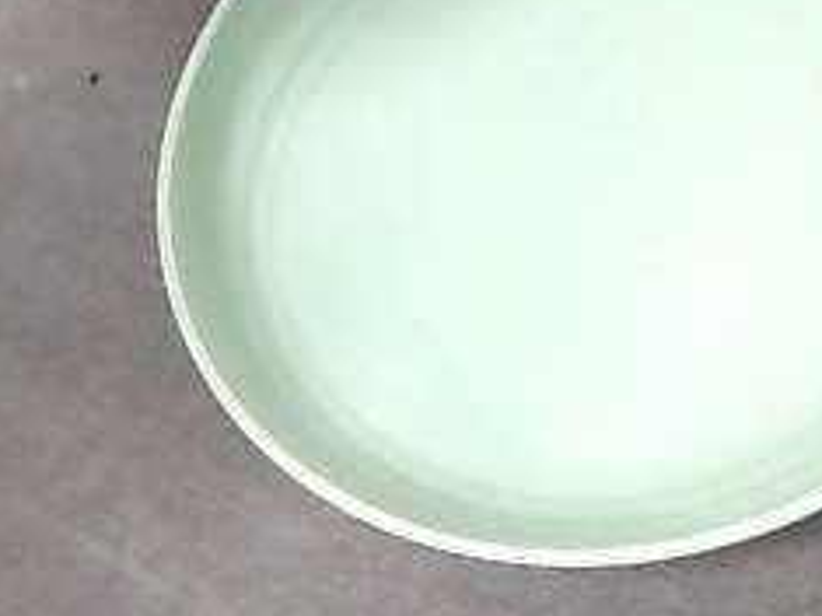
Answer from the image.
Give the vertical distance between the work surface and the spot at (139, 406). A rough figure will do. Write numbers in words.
zero millimetres
